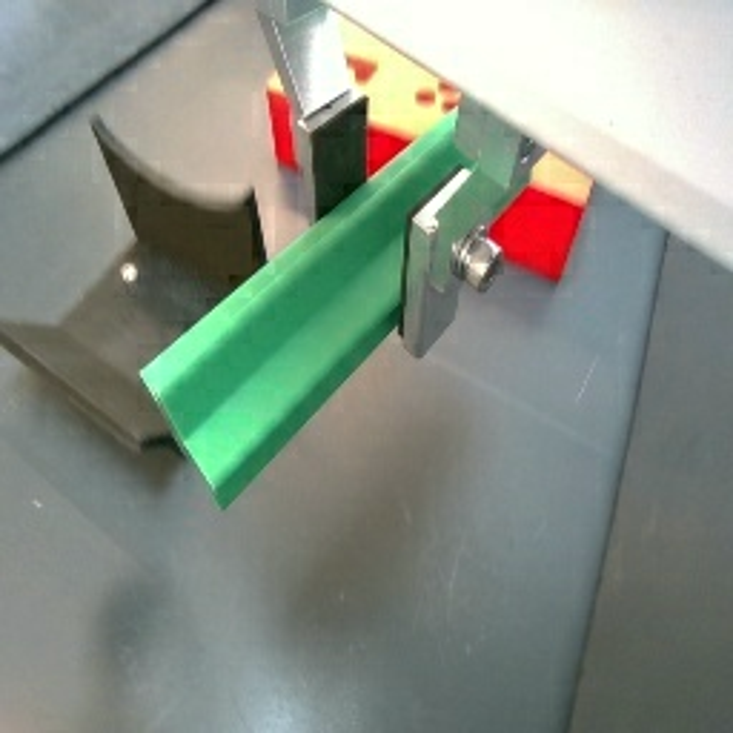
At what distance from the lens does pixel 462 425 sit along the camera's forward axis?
25.0cm

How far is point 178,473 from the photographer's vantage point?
0.241m

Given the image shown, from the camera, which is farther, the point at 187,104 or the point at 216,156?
the point at 187,104

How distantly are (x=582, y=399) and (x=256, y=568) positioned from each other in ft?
0.630

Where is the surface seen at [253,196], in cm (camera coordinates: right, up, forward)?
(-5.4, 6.6, 23.2)

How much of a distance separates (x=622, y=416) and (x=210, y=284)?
0.843ft

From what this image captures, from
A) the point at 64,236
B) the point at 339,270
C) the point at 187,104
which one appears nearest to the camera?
the point at 339,270

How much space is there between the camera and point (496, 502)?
228mm

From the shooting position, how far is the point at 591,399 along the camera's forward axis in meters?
0.255

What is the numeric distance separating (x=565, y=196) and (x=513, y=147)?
0.191m

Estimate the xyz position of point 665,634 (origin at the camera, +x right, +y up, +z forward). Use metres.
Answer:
(0.118, -0.077, 0.170)

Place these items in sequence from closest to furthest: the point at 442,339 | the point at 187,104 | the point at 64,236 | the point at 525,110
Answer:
the point at 525,110, the point at 442,339, the point at 64,236, the point at 187,104

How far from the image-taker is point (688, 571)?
0.580 feet

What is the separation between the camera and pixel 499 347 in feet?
0.899

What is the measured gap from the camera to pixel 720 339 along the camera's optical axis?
0.228m

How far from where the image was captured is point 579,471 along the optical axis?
0.235 m

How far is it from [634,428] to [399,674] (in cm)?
15.6

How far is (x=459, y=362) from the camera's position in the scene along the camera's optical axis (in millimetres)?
270

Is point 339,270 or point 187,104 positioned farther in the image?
point 187,104

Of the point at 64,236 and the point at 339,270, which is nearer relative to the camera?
the point at 339,270

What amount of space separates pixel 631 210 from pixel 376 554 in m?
0.271

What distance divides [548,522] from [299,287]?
0.166 m

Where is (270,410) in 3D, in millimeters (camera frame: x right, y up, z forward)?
(-23, -9, 118)
